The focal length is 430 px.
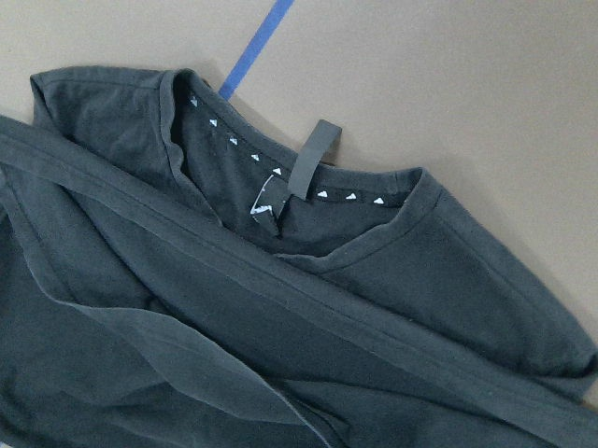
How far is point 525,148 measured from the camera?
252 mm

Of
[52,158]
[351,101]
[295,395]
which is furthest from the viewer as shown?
[52,158]

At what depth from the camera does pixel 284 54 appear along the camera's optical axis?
28.7 cm

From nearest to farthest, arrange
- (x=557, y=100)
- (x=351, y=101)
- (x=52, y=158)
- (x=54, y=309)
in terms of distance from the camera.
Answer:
(x=557, y=100) → (x=351, y=101) → (x=52, y=158) → (x=54, y=309)

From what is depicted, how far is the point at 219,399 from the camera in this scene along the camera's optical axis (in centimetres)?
32.4

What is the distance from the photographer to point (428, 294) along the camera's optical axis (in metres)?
0.287

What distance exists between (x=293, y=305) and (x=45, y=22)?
303 millimetres

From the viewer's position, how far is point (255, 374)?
1.021ft

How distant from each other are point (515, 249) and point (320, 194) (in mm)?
128

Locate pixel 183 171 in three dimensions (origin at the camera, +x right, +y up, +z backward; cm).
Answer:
(-9.0, 4.0, -33.2)

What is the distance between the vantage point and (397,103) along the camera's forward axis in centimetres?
27.0

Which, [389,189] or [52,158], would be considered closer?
[389,189]

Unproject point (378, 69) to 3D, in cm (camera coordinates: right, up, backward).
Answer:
(4.9, 9.5, -26.9)

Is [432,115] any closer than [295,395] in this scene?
Yes

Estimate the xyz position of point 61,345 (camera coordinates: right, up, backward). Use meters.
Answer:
(-0.204, -0.105, -0.367)

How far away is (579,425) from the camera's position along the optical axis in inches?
10.31

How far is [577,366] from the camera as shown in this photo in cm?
26.8

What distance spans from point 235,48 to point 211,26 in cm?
2.4

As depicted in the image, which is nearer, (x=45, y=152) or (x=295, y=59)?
(x=295, y=59)

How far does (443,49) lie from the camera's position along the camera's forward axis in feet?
0.831

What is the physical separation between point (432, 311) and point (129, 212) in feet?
0.752

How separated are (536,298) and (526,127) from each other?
10.5cm

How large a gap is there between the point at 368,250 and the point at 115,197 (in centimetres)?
19.3
